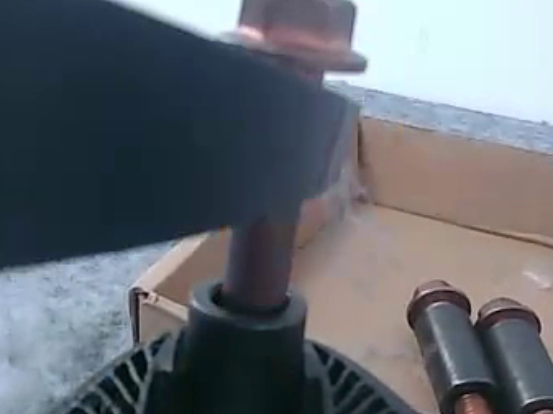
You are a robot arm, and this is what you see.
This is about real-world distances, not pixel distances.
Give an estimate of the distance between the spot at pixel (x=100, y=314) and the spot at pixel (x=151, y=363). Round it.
~0.14 m.
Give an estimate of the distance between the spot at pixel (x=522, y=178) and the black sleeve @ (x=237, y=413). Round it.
~0.19 m.
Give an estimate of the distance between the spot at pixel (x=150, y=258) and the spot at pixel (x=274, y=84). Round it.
~0.20 m.
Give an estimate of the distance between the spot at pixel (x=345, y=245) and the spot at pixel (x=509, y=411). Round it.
~0.10 m.
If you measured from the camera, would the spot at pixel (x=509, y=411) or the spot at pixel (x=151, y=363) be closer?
The spot at pixel (x=151, y=363).
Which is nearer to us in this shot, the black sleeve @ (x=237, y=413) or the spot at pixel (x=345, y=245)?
The black sleeve @ (x=237, y=413).
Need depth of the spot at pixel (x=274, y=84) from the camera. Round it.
~0.08 m.
